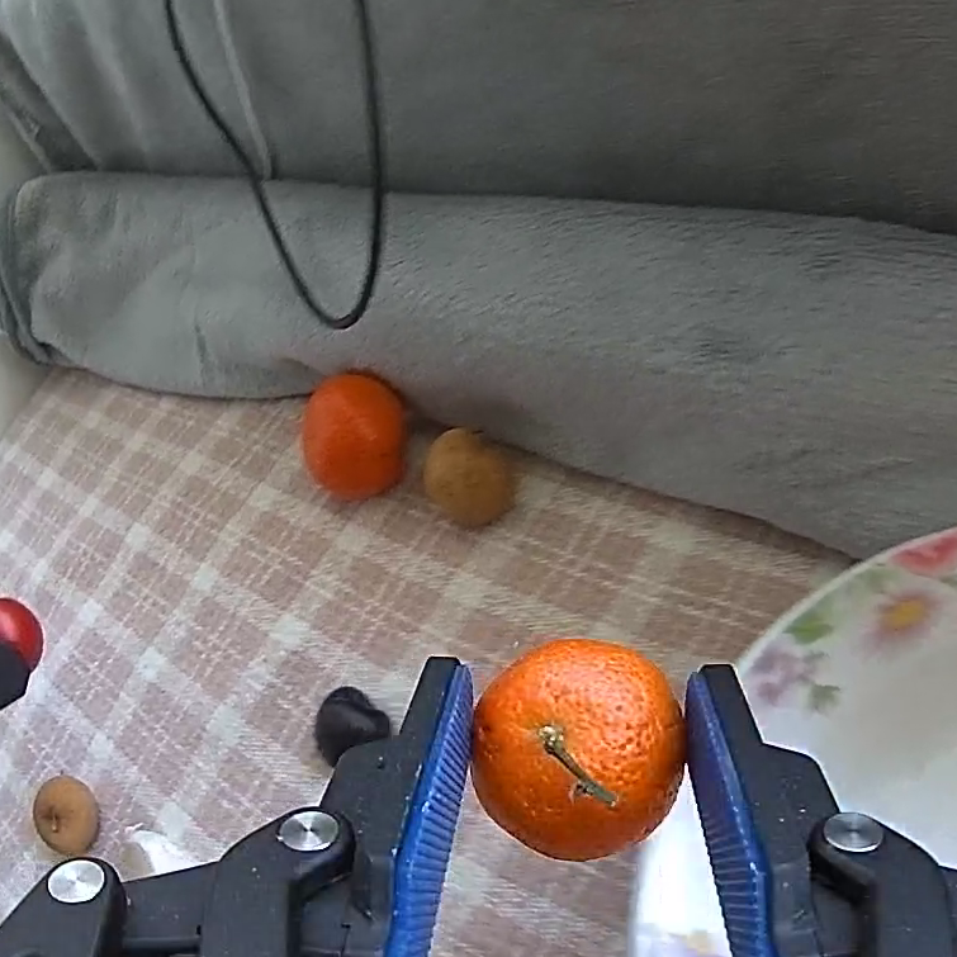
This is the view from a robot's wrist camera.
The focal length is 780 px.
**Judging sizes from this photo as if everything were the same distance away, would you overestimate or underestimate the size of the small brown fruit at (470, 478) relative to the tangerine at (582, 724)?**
underestimate

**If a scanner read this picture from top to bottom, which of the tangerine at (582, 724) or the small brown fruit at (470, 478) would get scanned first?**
the small brown fruit

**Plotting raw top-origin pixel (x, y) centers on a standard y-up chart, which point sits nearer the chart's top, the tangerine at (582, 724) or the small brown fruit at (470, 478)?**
the tangerine

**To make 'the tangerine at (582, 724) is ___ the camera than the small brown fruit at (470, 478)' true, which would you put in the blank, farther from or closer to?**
closer to

